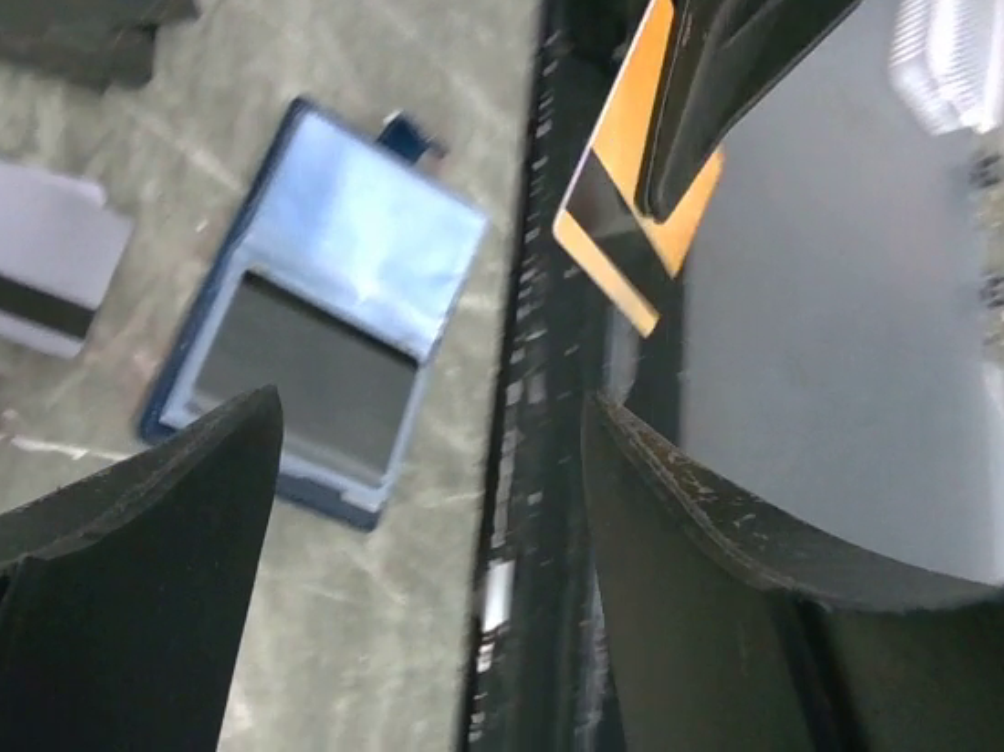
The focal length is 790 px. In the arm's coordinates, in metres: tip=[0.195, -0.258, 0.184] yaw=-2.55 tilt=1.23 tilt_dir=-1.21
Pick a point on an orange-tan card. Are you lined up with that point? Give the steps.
Orange-tan card: pixel (627, 249)
Going straight down, the gripper lands at: (195, 470)
Offset right in the image ~ 0.043 m
Offset up in the image ~ 0.039 m
Image right, in the arm's axes = (cos(yaw), sin(yaw)) = (cos(-2.55), sin(-2.55)) = (-0.830, -0.558)
Image up, in the arm's axes = (-sin(yaw), cos(yaw)) = (0.558, -0.830)
Move = offset right * image right + offset up * image up = 0.043 * (-0.830, -0.558) + 0.039 * (0.558, -0.830) = (-0.014, -0.056) m
Target = tip + move = (0.195, -0.258) + (-0.014, -0.056) = (0.181, -0.314) m
Distance to move = sqrt((-0.014)**2 + (-0.056)**2) = 0.058 m
Lined up (within 0.02 m)? 0.058 >= 0.02, so no
